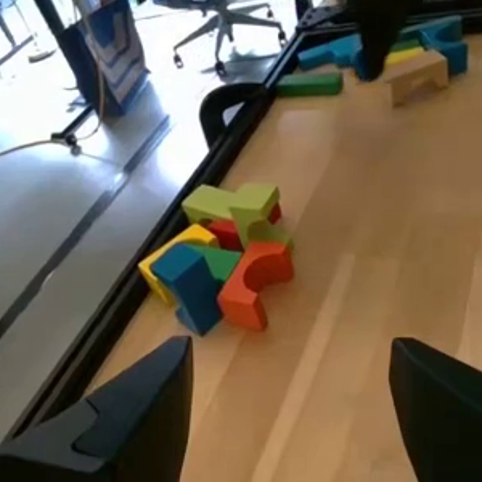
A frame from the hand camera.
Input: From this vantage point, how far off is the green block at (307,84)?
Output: 59 cm
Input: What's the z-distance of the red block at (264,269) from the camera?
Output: 39 cm
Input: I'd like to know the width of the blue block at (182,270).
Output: 3 cm
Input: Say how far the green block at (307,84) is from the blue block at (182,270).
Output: 34 cm
